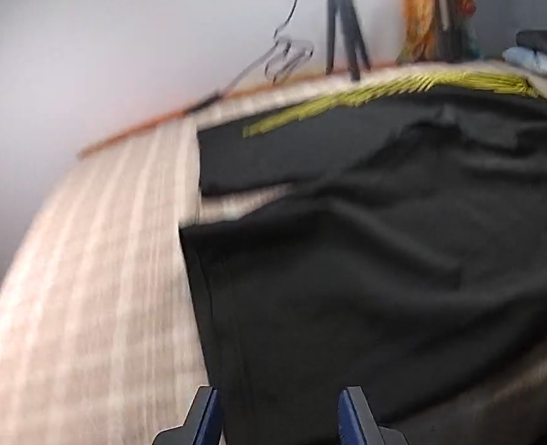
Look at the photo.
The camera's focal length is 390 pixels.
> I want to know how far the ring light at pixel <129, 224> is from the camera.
no ring light in view
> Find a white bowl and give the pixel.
no white bowl visible
